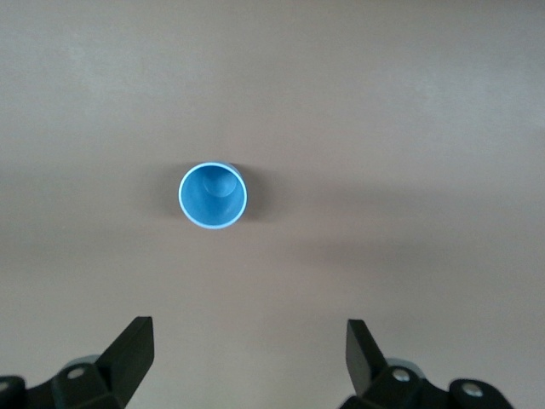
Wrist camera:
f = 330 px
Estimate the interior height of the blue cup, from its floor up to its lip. 82 millimeters.
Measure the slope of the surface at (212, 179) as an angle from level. 6°.
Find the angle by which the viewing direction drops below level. 76°.
